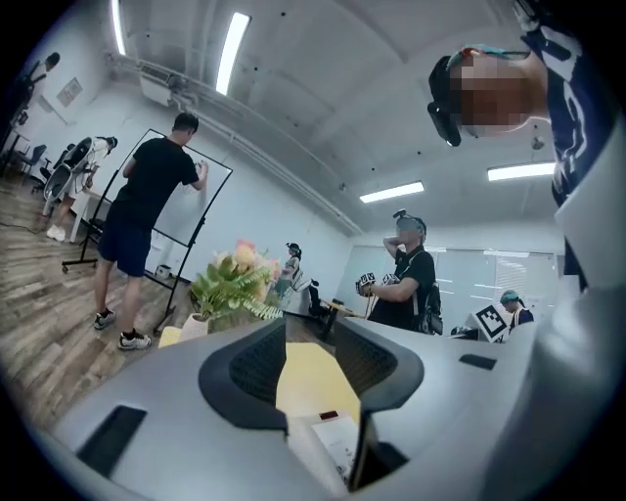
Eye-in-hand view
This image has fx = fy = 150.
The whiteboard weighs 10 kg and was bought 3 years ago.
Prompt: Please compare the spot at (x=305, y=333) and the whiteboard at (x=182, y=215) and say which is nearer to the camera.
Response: The whiteboard at (x=182, y=215)

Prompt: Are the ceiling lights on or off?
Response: They are on.

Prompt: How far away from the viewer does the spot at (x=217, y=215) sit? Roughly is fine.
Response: 2.6 metres

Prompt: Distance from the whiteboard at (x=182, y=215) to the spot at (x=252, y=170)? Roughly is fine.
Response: 2.3 metres

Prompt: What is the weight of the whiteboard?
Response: 10 kg

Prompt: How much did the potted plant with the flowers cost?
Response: The photo can't show that.

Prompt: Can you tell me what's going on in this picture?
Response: Several people are in a bright room with a wooden floor, one of them standing at a whiteboard, with a flower arrangement and gripper parts in the foreground.

